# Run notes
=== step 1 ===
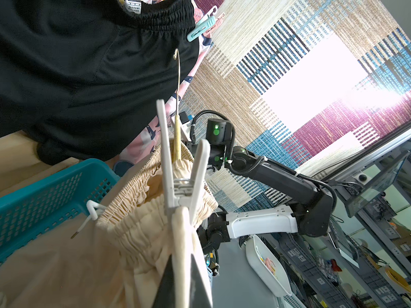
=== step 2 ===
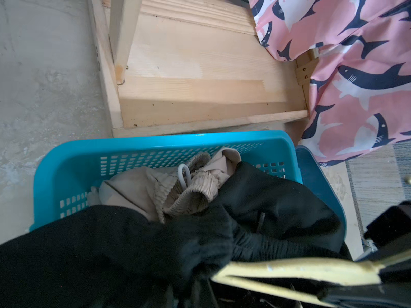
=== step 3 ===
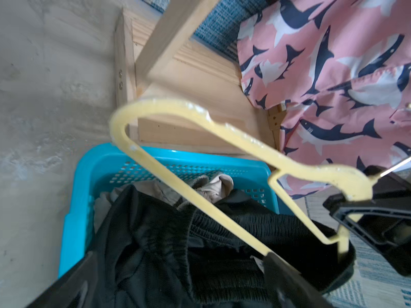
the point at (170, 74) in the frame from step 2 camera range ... 11.5 inches
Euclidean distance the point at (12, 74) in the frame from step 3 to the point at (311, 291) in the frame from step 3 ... 13.1 inches
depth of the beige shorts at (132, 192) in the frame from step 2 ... 8.5 inches
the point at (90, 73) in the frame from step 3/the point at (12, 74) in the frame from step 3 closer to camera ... the point at (12, 74) in the frame from step 3
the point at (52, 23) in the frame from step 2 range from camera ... 8.2 inches
